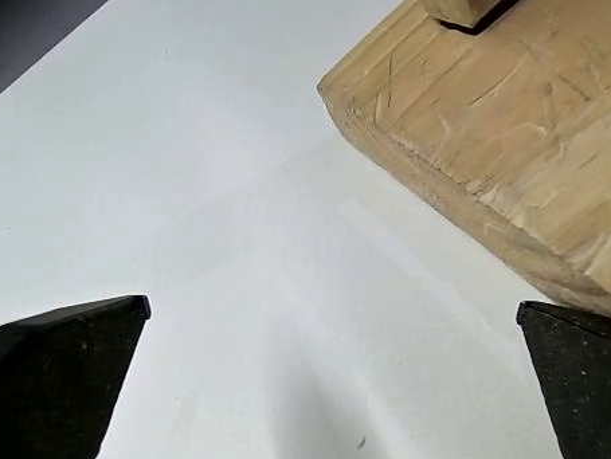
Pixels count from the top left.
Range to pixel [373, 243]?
About 12.5 centimetres.
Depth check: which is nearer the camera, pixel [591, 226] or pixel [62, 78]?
I'd say pixel [591, 226].
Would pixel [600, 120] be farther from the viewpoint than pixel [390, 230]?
nope
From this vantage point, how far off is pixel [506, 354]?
About 9.1 centimetres from the camera.
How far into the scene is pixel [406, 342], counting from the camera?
About 10.4 centimetres from the camera.
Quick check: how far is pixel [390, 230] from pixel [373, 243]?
Close to 0.7 centimetres.
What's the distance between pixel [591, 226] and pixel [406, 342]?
My estimate is 5.4 centimetres.
